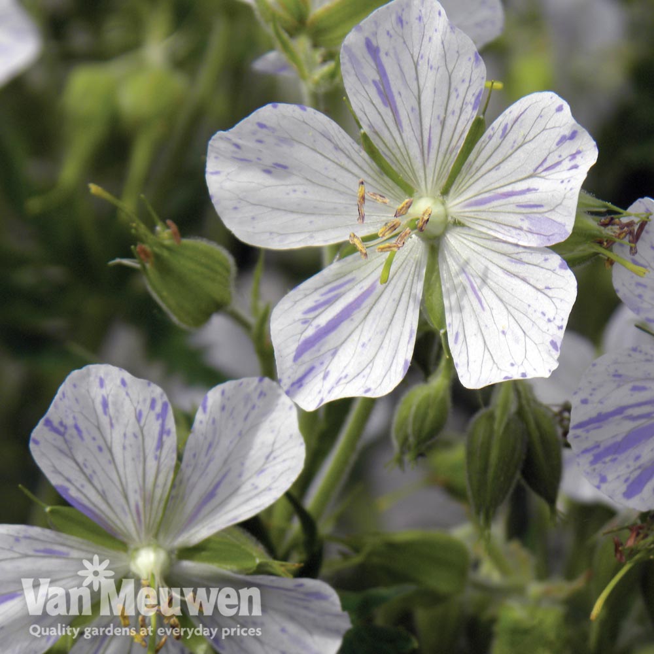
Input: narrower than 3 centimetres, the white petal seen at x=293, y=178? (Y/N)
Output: Y
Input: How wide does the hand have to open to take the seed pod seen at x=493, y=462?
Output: roughly 0.6 centimetres
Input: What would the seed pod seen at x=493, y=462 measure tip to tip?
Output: Roughly 1.2 centimetres.
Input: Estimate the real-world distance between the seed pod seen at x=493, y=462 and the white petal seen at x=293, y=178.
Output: Close to 3.7 centimetres.
